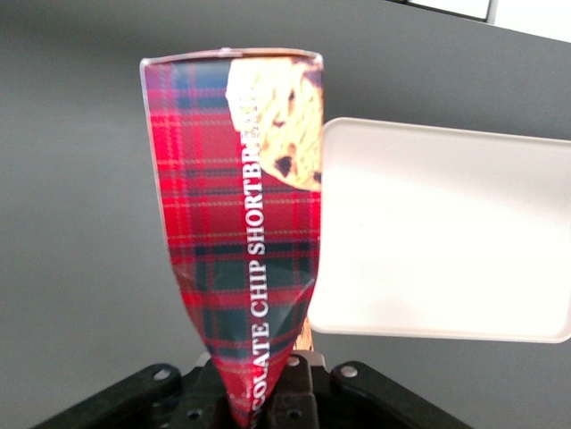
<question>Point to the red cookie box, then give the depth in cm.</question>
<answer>(x=245, y=232), 8.5 centimetres</answer>
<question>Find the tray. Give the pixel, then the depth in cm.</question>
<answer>(x=445, y=232), 44.8 centimetres</answer>
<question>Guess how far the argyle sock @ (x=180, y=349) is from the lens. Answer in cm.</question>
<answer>no argyle sock in this image</answer>
